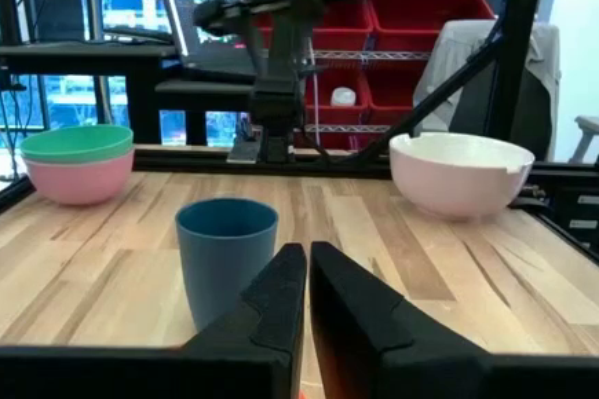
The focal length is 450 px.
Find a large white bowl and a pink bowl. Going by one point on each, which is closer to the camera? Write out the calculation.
Large white bowl: at (460, 172), depth ≈ 53.7 cm
Pink bowl: at (87, 183), depth ≈ 59.3 cm
Compare the depths: 53.7 < 59.3
Closer to the camera: large white bowl
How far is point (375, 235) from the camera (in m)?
0.549
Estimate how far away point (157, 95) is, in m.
1.069
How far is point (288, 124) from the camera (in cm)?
73.0
